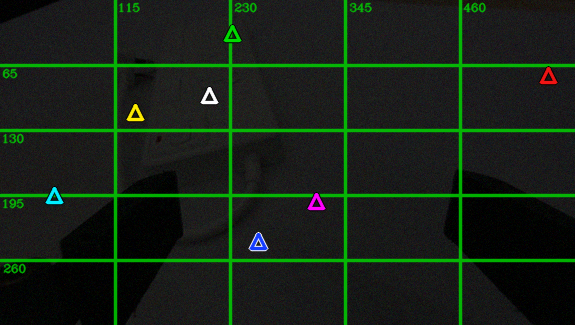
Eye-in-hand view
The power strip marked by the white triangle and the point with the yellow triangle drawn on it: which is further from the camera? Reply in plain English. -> The point with the yellow triangle drawn on it is further.
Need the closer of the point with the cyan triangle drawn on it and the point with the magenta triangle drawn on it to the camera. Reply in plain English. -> The point with the magenta triangle drawn on it, I think.
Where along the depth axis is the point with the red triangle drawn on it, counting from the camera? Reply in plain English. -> Depth: 22.6 centimeters.
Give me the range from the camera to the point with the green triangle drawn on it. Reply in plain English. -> Depth: 28.7 centimeters.
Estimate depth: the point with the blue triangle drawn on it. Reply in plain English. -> 15.8 centimeters, roughly.
